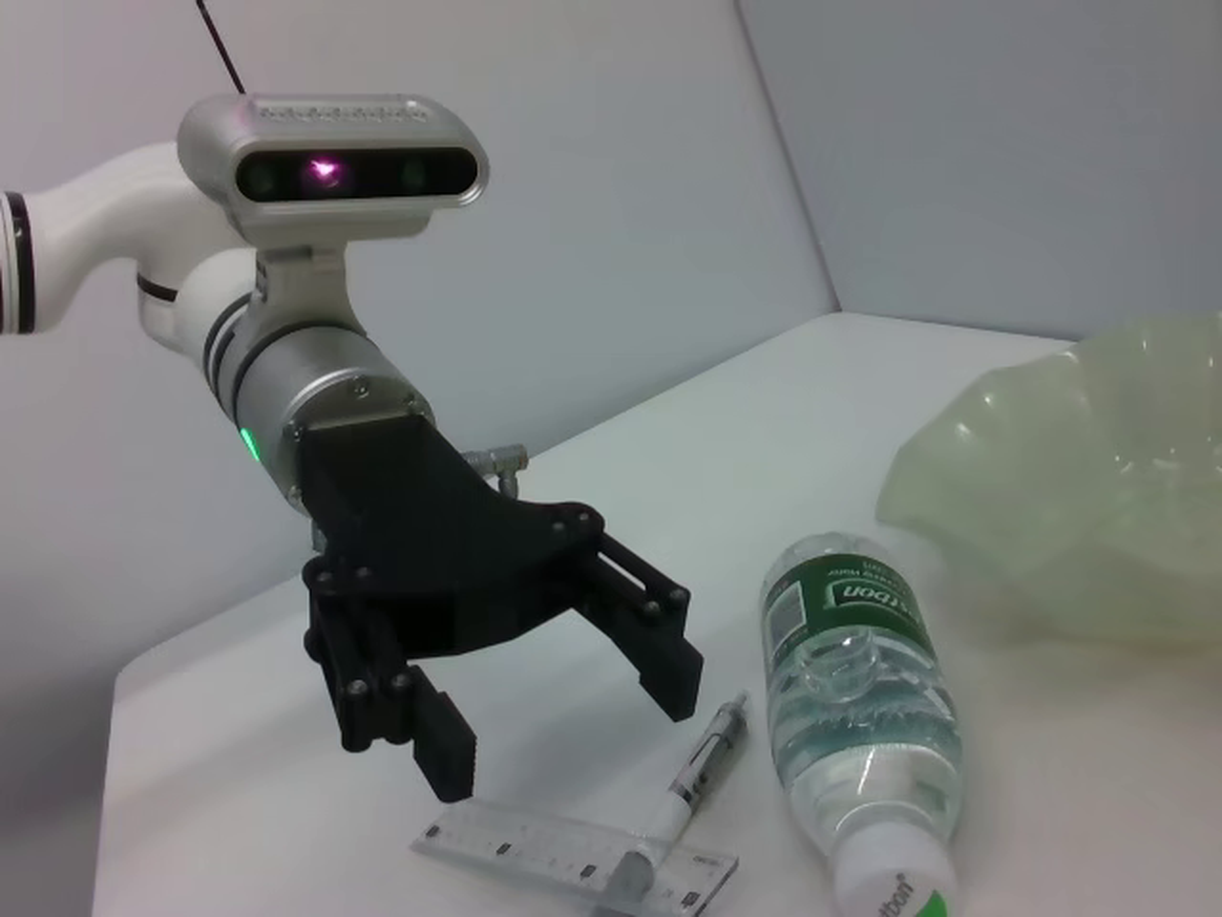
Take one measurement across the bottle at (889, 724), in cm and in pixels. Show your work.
Real size ≈ 5.9 cm
Opposite edges: (768, 734), (956, 719)
Size in pixels = √((956 − 768)² + (734 − 719)²) = 189 px
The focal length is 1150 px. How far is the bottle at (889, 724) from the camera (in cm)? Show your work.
Distance = focal length × real size / size in pixels = 1150 × 5.9 / 189 = 35.9 cm
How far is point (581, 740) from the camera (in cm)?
48.9
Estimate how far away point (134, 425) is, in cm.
78.1
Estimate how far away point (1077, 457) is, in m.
0.514
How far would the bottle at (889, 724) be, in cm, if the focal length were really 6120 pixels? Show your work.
Distance = focal length × real size / size in pixels = 6120 × 5.9 / 189 = 191.0 cm
